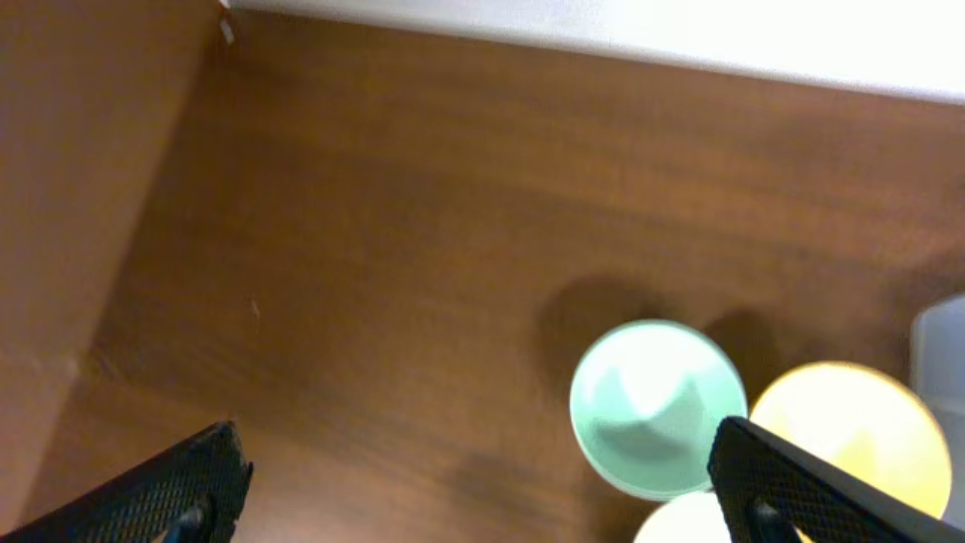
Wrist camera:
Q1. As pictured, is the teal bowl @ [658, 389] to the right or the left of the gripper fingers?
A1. right

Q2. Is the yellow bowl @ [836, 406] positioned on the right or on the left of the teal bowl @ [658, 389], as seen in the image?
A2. right

